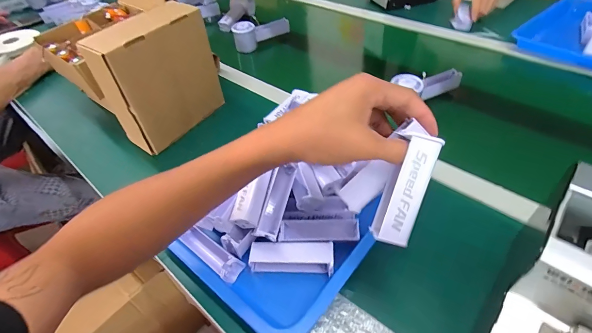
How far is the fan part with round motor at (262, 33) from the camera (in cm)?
84.5
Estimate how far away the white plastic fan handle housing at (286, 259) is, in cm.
39.6
